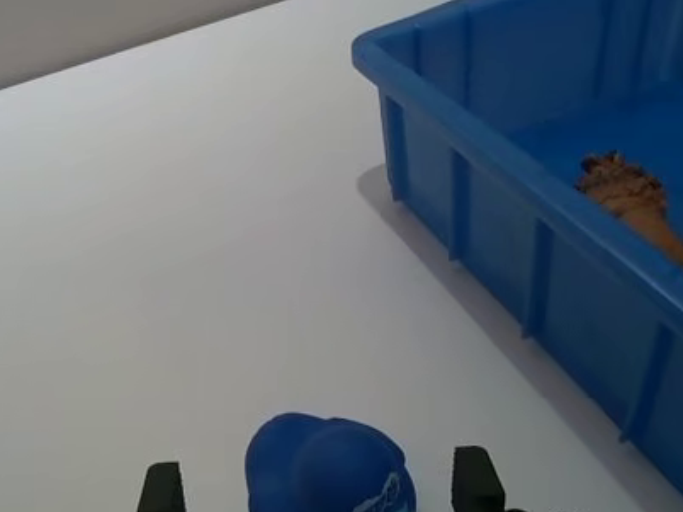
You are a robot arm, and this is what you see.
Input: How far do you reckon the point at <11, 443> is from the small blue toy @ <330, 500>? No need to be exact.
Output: approximately 5 inches
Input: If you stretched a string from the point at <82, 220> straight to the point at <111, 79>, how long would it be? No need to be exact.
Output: approximately 5 inches
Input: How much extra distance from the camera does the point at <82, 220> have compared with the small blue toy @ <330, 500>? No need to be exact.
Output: approximately 5 inches
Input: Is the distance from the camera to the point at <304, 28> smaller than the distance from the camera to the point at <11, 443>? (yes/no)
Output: no
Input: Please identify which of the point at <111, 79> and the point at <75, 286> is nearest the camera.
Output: the point at <75, 286>
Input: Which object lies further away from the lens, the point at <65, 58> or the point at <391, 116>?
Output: the point at <65, 58>
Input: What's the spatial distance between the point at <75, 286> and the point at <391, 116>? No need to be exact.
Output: approximately 6 inches
